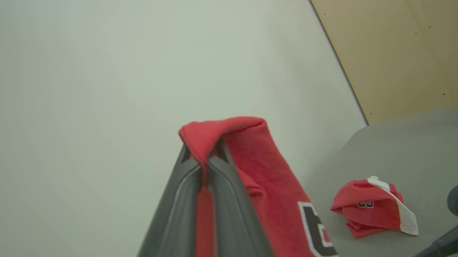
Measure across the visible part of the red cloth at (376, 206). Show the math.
Real size: about 16.7 cm
Edge pixels: (330, 209), (404, 205)
Size in the image = sqrt((404 - 330)^2 + (209 - 205)^2) = 74 px
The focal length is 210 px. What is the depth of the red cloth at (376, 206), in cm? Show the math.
Depth = focal length * real size / size in the image = 210 * 16.7 / 74 = 47.4 cm
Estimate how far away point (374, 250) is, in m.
0.452
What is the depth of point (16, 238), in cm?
54.0
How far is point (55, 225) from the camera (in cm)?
60.7
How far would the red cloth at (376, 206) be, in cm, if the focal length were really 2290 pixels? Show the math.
Depth = focal length * real size / size in the image = 2290 * 16.7 / 74 = 516.8 cm
